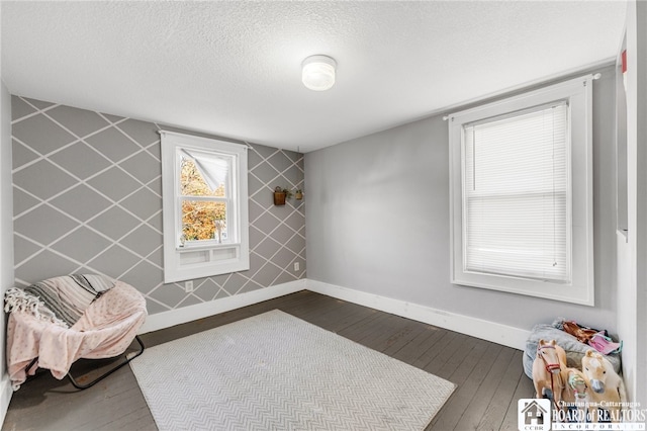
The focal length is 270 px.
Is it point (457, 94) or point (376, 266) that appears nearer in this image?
point (457, 94)

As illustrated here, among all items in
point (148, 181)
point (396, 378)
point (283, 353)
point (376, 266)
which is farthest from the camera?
point (376, 266)

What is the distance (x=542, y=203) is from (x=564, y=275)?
583 mm

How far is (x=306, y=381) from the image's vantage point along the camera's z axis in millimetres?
1923

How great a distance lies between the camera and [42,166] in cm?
229

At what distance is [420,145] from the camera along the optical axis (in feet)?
9.66

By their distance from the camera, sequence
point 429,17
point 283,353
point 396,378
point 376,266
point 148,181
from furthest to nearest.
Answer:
point 376,266, point 148,181, point 283,353, point 396,378, point 429,17

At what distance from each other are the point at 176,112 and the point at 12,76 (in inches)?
41.5

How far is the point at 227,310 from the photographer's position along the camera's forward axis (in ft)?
11.2

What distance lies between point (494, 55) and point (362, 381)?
2.41 metres

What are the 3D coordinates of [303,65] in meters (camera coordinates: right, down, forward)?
(-0.13, -1.02, 1.82)

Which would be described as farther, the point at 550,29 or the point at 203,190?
the point at 203,190

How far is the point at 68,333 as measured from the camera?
1.75 meters

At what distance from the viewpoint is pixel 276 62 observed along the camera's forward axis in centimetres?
180

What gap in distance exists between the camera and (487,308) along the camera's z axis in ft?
8.15

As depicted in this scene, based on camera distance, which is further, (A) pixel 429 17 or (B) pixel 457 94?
(B) pixel 457 94

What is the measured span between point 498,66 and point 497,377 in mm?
2230

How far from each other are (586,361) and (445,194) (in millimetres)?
1641

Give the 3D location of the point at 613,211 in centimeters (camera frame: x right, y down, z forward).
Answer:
(206, -3, 190)

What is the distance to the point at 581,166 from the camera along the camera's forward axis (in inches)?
78.4

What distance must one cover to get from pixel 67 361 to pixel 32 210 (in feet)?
4.48

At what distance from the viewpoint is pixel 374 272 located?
343 cm

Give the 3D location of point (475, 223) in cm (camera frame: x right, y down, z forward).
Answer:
(146, 7, 257)
